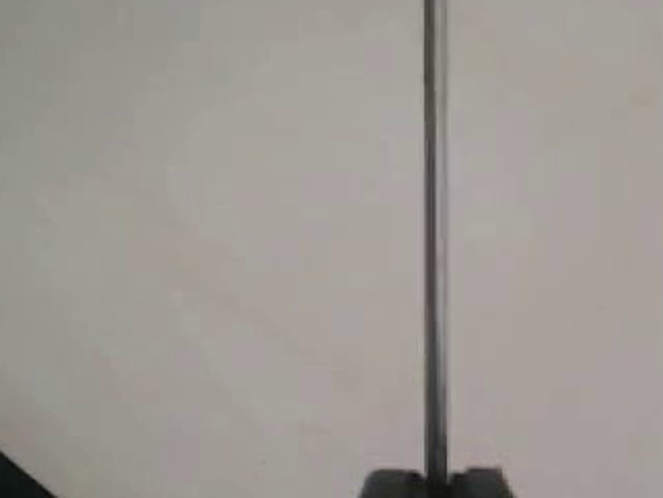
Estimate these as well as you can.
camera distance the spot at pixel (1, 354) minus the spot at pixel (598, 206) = 58 mm.
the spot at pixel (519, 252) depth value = 227 mm.
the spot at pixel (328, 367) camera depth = 246 mm.
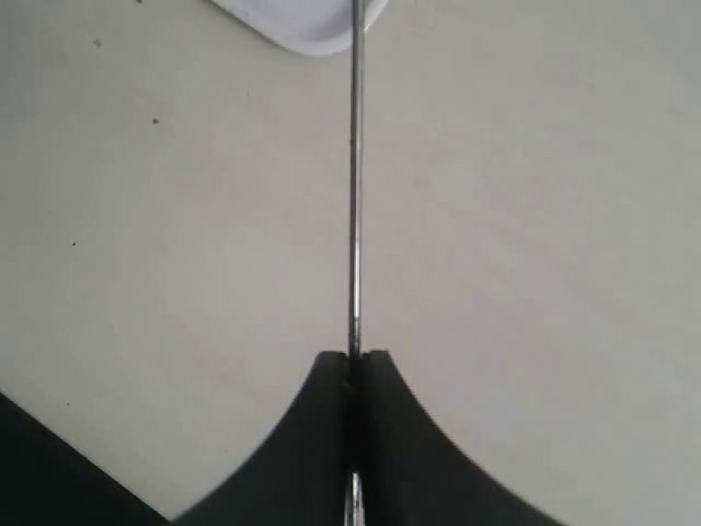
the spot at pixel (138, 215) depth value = 281 mm.
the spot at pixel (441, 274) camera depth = 253 mm.
